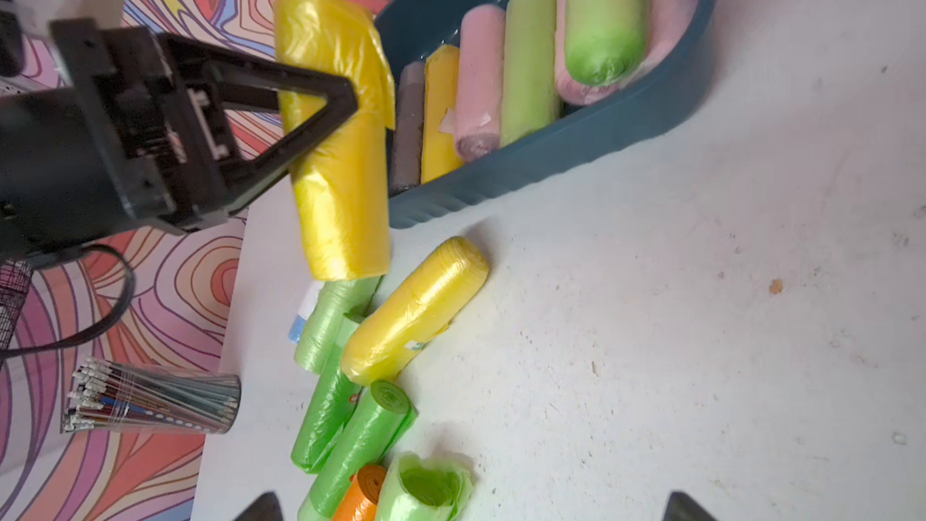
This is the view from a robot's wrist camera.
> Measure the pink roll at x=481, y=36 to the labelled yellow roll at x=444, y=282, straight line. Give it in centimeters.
20.8 cm
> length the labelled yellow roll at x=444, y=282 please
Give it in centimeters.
16.1 cm
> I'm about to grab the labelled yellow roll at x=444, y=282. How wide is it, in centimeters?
5.0 cm
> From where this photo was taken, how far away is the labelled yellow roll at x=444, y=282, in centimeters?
34.3 cm
